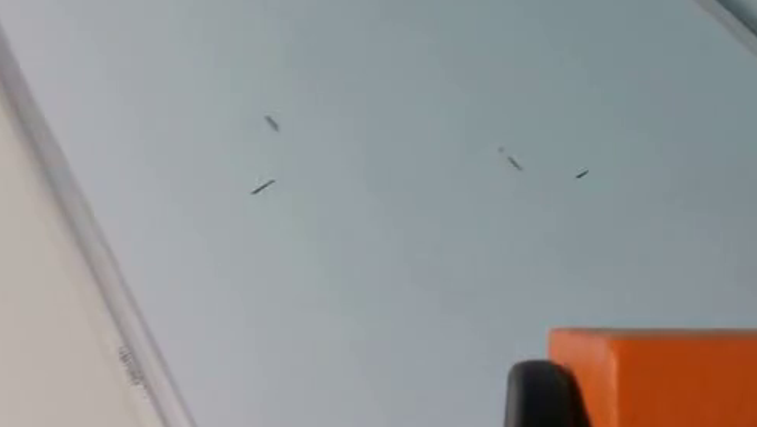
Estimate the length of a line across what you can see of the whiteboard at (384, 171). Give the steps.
Physical span ≈ 38.9 cm
Edge pixels: (107, 293), (734, 20)
Span in pixels = sqrt((734 - 107)^2 + (293 - 20)^2) = 684 px
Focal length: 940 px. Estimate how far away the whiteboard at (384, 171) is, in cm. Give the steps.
Distance = focal length * physical span / span in pixels = 940 * 38.9 / 684 = 53.5 cm
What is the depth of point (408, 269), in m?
0.477
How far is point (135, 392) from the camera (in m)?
0.445
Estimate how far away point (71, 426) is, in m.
0.440
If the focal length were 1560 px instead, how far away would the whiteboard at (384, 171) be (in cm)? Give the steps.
Distance = focal length * physical span / span in pixels = 1560 * 38.9 / 684 = 88.7 cm
